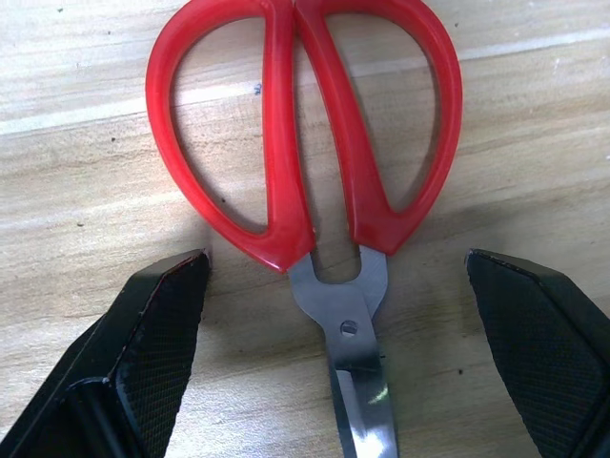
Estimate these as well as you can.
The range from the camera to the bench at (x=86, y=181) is 4.2 inches.
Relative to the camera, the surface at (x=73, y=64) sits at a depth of 4.4 inches.
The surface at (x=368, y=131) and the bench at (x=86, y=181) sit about 3.3 inches from each other.
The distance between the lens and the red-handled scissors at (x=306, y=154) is 4.4 inches.
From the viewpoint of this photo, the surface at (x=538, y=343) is 2.8 inches away.
